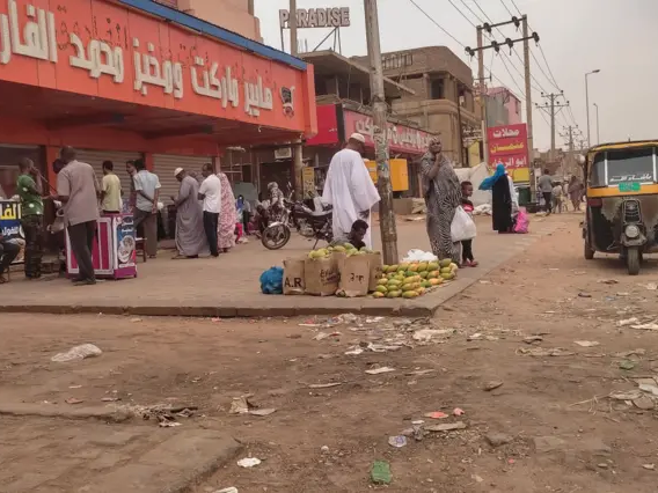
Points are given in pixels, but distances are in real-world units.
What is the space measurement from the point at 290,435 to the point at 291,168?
829 inches

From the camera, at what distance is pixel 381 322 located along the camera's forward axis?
6352mm

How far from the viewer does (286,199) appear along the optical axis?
1574cm

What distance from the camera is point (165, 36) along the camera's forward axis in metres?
12.1

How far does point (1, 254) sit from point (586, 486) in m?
8.79

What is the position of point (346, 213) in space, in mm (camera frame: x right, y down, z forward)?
(216, -398, 8239)

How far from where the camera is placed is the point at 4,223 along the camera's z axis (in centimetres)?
1046

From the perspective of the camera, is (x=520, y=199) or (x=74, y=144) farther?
(x=520, y=199)

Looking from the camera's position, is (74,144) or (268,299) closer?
(268,299)

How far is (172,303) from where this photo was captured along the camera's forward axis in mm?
7206

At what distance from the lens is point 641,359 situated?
4.63m

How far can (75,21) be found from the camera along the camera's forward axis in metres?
10.1

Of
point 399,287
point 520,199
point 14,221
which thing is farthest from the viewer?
point 520,199

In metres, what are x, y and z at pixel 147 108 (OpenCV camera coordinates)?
(-3.14, -2.40, 11.80)

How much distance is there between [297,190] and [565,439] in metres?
17.3

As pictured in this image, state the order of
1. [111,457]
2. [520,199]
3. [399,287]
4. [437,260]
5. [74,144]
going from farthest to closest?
1. [520,199]
2. [74,144]
3. [437,260]
4. [399,287]
5. [111,457]

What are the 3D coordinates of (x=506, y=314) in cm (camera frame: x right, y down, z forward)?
(174, 66, 671)

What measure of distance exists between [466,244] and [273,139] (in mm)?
9764

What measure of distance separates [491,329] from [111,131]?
10.6 metres

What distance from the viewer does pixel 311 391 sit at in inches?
165

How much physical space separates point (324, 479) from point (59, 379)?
2.50 metres

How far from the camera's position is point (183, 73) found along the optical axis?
41.0 ft

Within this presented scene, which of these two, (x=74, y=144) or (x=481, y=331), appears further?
(x=74, y=144)
